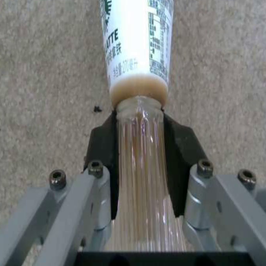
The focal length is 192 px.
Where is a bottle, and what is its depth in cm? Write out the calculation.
Location: (136, 45)
Endpoints: (103, 46), (171, 46)
Span in the image = 171 − 103 = 68 px
True span ≈ 4.4 cm
Depth = focal length × true span / span in the image = 192 × 4.4 / 68 = 12.4 cm
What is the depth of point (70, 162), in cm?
15.7
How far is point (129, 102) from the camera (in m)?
0.117
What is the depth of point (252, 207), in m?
0.062
